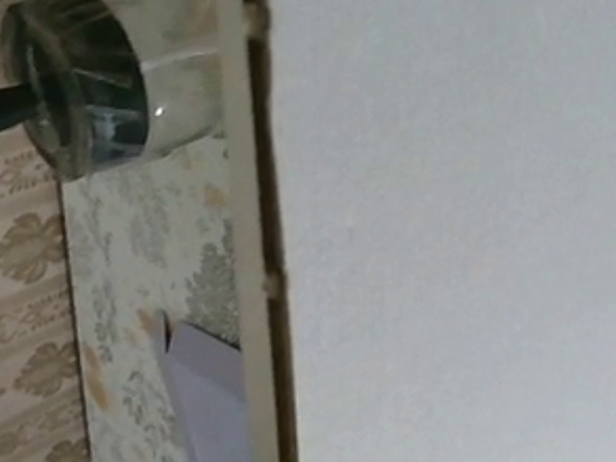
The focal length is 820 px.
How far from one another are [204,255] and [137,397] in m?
0.218

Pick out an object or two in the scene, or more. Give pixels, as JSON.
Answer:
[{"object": "card", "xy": [476, 177]}]

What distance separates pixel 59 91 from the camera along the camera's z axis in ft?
0.896

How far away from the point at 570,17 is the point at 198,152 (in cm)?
32.8

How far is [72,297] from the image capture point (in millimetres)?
685

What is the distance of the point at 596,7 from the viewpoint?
12.5 cm

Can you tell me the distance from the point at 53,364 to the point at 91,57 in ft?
1.654

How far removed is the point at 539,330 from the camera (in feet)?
0.441

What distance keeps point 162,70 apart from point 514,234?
18.6 centimetres

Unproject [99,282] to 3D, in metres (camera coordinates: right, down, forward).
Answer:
(-0.155, 0.038, 0.605)

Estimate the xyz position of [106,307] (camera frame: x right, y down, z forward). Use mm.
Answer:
(-153, 58, 616)

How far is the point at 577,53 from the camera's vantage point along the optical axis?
0.406ft

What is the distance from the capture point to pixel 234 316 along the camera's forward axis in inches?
18.55

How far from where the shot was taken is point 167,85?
0.930ft

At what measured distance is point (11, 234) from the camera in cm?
60.6
